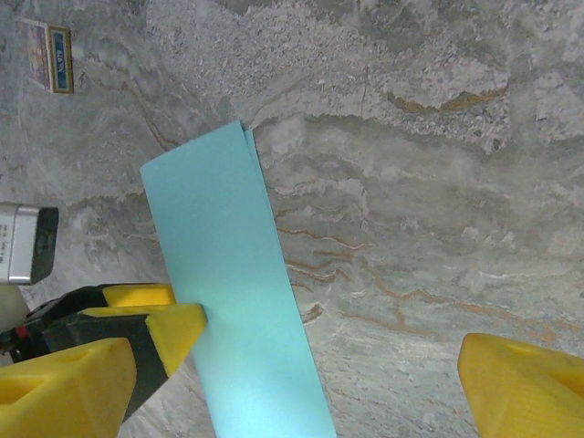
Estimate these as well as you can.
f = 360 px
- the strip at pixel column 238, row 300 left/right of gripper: left
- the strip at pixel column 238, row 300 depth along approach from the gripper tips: 110 millimetres
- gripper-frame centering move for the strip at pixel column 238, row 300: left 35 millimetres, then down 68 millimetres
